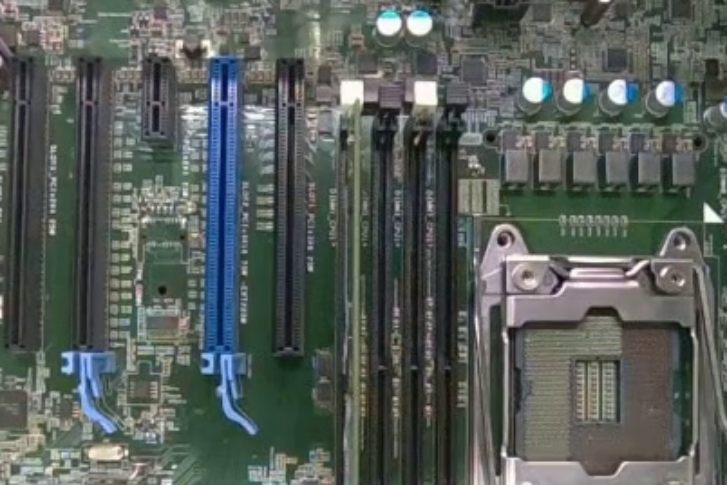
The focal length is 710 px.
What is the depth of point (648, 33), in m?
0.228
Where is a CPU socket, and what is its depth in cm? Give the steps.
Pixel: (601, 426)
Edges: (472, 391), (720, 391)
Span in pixels = 720 − 472 = 248 px
Actual span ≈ 7.9 cm
Distance from the camera = focal length × actual span ÷ span in pixels = 710 × 7.9 ÷ 248 = 22.6 cm
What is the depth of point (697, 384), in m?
0.219
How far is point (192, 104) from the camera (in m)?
0.225
